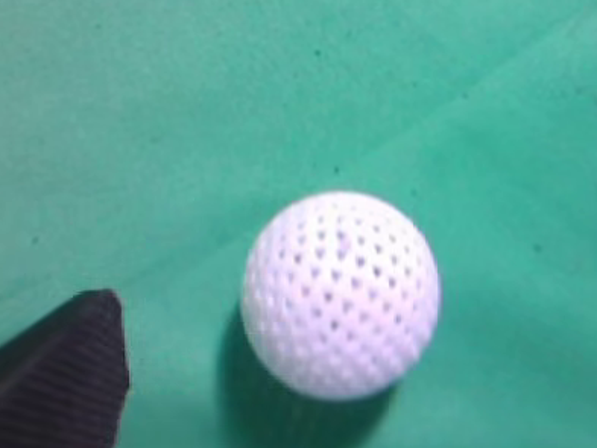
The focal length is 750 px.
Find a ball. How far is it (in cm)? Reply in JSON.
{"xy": [339, 304], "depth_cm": 13.4}
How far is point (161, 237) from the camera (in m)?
0.172
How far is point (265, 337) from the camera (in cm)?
13.7
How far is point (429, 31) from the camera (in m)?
0.182
